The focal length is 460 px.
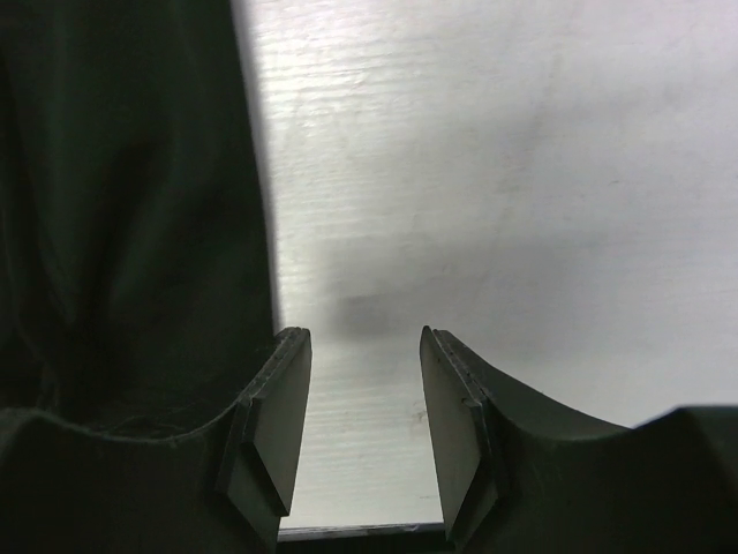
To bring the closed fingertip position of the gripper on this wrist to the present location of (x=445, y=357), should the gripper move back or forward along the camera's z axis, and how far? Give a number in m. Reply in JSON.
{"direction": "back", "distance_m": 0.038}

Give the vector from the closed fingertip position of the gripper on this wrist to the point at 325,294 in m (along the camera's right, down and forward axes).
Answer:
(-0.013, -0.011, 0.027)

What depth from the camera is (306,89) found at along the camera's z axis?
0.154 metres

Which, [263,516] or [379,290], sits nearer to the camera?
[263,516]

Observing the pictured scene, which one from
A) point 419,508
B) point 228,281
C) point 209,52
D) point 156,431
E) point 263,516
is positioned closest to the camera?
point 156,431

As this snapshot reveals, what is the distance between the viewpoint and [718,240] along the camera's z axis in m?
0.160

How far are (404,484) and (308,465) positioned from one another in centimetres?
4.3

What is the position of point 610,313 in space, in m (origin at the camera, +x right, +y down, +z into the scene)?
(0.092, 0.014, 0.171)

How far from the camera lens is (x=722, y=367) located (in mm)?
174

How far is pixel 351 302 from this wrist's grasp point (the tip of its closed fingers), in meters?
0.029

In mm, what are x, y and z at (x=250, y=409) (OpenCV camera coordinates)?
(-21, 24, 81)

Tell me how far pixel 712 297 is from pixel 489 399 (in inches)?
5.31

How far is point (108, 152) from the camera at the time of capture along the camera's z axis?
0.163 metres

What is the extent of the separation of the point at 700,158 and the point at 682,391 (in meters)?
0.090

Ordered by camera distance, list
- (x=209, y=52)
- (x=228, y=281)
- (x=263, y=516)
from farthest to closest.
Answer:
(x=228, y=281) → (x=209, y=52) → (x=263, y=516)

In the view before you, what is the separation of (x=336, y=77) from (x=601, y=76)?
0.087m

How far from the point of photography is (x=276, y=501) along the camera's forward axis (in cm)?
10.0

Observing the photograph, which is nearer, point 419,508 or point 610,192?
point 610,192

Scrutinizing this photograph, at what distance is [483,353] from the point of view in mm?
179

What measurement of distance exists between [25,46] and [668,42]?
214 mm

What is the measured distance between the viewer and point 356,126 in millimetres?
157

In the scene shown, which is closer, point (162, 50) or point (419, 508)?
point (162, 50)

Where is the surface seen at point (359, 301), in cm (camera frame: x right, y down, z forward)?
(-0.3, 1.0, 17.6)

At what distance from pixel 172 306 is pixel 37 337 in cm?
5.0

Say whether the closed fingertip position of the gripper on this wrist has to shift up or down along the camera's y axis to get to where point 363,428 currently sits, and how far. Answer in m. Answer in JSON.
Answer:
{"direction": "down", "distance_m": 0.047}

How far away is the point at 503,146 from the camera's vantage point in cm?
15.5

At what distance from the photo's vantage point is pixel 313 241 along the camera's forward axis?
0.170 meters
